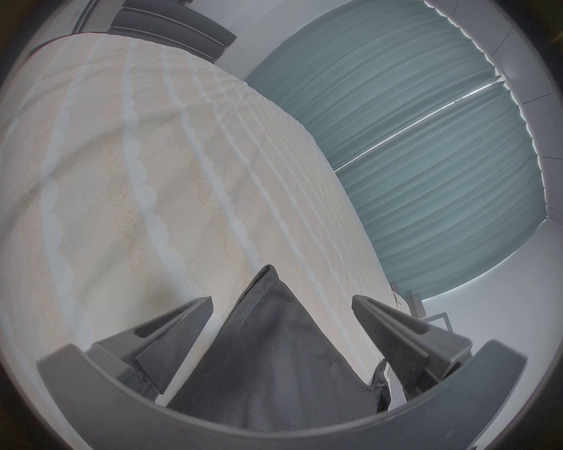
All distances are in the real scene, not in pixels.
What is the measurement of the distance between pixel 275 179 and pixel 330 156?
125.2 centimetres

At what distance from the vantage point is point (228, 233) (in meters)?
0.15

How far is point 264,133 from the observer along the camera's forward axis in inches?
13.45

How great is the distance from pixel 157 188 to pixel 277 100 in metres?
1.74

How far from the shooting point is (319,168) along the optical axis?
649mm

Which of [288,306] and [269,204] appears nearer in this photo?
[288,306]

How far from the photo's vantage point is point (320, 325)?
19.5cm

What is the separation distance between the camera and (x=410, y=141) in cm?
93.7

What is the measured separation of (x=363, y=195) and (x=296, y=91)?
48.20 inches

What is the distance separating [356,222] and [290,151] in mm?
587

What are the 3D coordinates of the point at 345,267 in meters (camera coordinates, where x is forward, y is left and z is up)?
(0.363, -0.165, -0.109)

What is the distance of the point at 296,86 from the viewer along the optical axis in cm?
117.5

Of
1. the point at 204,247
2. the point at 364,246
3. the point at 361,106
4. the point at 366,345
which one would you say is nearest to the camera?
the point at 204,247

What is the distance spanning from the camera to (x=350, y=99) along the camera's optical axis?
1.03m

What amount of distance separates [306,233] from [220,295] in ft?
0.63

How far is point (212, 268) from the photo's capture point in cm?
12.0

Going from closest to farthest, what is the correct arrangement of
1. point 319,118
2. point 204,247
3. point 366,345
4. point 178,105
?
point 204,247 → point 178,105 → point 366,345 → point 319,118

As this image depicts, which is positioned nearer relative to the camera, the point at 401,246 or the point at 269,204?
the point at 269,204

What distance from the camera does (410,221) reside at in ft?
3.77

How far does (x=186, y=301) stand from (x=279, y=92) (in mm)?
1862

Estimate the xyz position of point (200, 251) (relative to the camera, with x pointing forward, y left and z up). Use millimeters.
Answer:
(118, 67, -22)

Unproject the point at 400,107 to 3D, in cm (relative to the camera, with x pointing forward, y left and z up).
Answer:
(85.8, -100.7, 99.5)

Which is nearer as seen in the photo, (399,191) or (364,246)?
(364,246)
